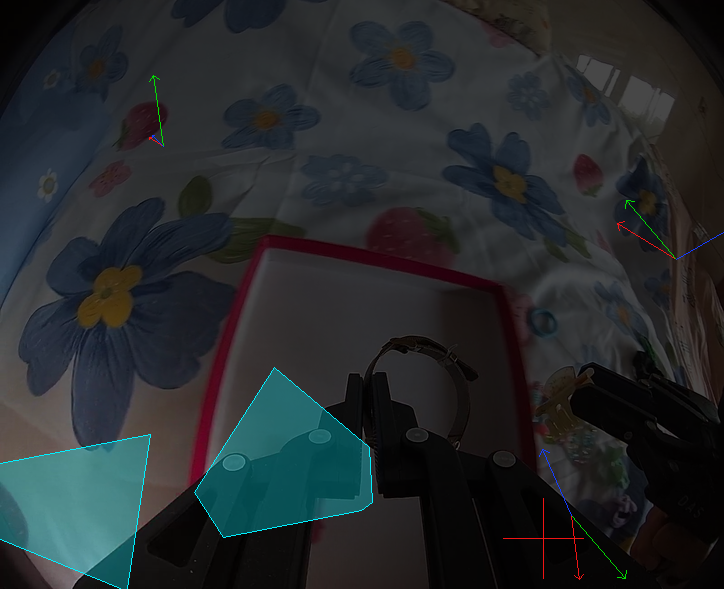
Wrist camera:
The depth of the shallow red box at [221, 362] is 148 millimeters.
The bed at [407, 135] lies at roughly 390 millimeters from the camera.
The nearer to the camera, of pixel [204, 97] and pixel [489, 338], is pixel [489, 338].
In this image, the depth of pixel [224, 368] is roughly 151 millimeters.
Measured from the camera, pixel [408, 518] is 139 millimeters away.
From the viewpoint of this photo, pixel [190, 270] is 205 millimeters away.
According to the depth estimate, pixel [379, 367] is 194 millimeters from the camera.
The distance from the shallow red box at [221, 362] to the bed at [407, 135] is 427 millimeters.
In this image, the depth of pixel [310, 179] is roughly 323 millimeters.
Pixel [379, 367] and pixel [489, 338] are 105 millimeters apart.
